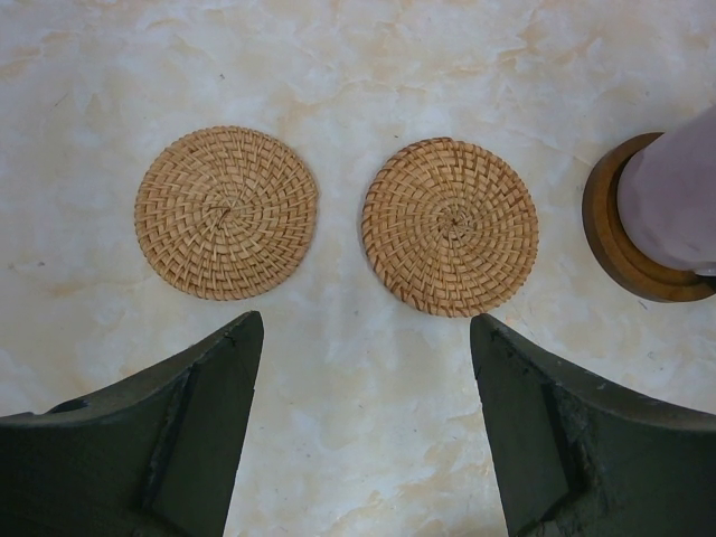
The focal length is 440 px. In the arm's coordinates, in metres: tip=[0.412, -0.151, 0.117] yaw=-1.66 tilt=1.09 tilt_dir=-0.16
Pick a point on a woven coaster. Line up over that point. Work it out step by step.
Woven coaster: pixel (451, 217)
Going straight down, the gripper lands at: (346, 341)
Gap right in the image: about 0.061 m
Gap up in the image: about 0.072 m
Image right, in the arm's axes = (cos(yaw), sin(yaw)) = (cos(-1.66), sin(-1.66)) = (-0.089, -0.996)
Image up, in the arm's axes = (-sin(yaw), cos(yaw)) = (0.996, -0.089)
Move = gap right * image right + gap up * image up = 0.061 * (-0.089, -0.996) + 0.072 * (0.996, -0.089) = (0.066, -0.067) m
New position = tip + move = (0.412, -0.151) + (0.066, -0.067) = (0.478, -0.218) m
Length of the move = sqrt(0.066^2 + (-0.067)^2) = 0.094 m
Lined up before the move (within 0.02 m)? 0.094 >= 0.02, so no
